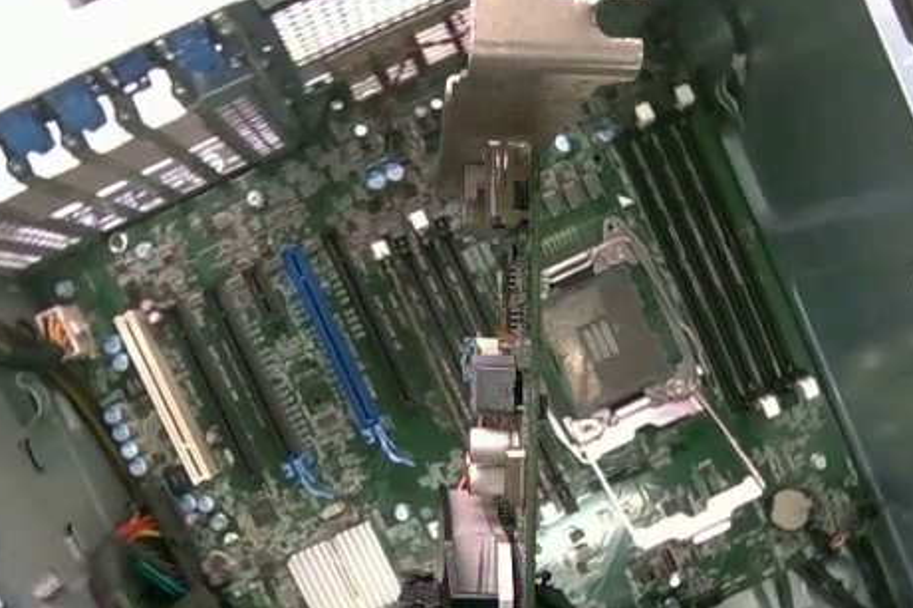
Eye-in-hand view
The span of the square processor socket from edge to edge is 5 cm.
